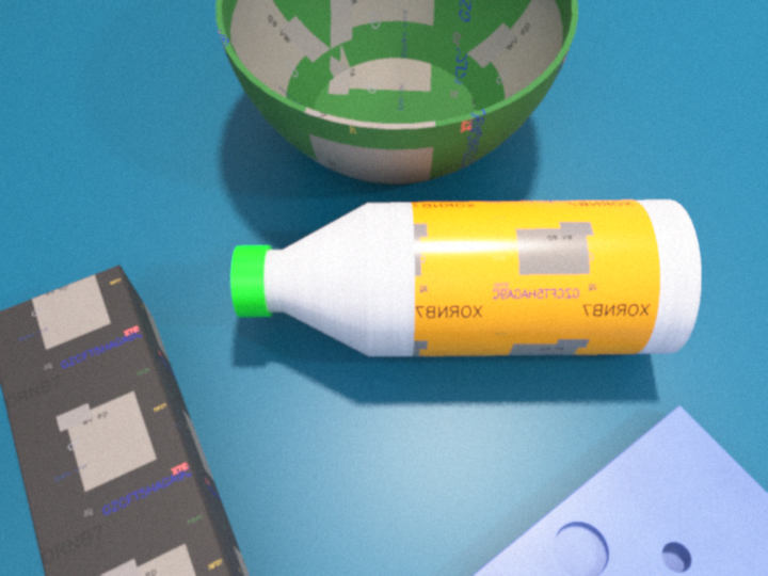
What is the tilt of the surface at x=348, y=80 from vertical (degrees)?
about 90 deg
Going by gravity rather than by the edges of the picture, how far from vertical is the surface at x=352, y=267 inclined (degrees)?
about 55 deg
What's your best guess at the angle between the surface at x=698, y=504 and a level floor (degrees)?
about 0 deg
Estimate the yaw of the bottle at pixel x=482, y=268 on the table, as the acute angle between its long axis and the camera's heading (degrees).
about 90 deg
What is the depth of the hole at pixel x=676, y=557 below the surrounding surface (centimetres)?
about 0.7 centimeters
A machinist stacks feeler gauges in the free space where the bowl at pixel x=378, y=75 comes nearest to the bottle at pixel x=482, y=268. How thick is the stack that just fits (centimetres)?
about 1.7 centimeters
